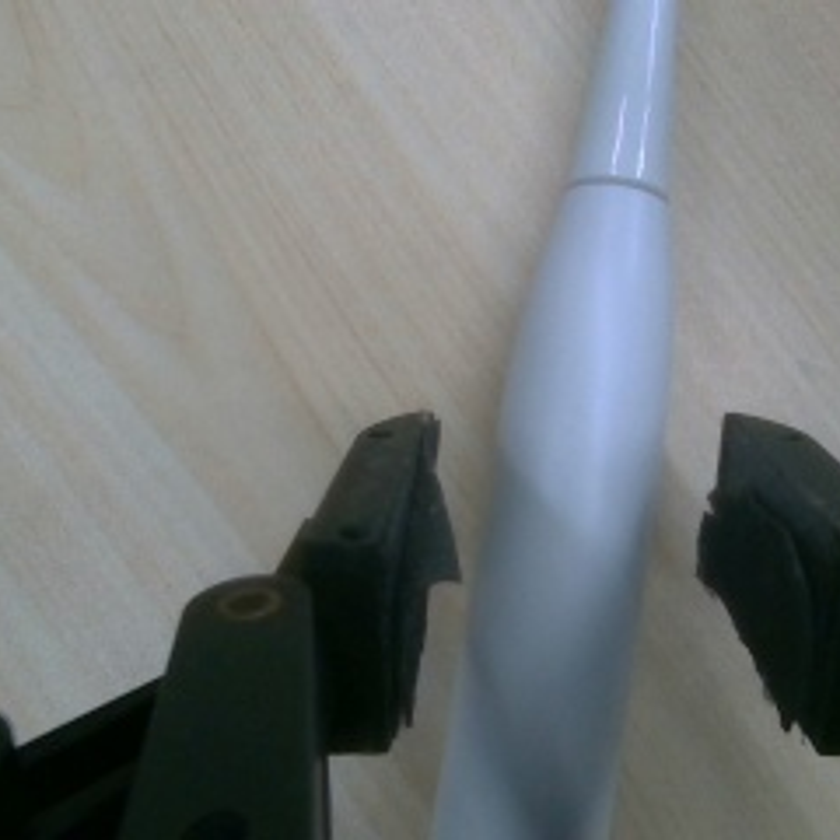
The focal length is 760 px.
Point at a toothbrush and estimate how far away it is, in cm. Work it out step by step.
Position in the image: (554, 589)
Endpoints: (500, 411), (659, 436)
Size in the image = √((659 − 500)² + (436 − 411)²) = 161 px
Actual size ≈ 2.2 cm
Distance = focal length × actual size ÷ size in the image = 760 × 2.2 ÷ 161 = 10.4 cm
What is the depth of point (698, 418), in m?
0.130
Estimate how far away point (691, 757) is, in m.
0.127
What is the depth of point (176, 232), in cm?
12.8
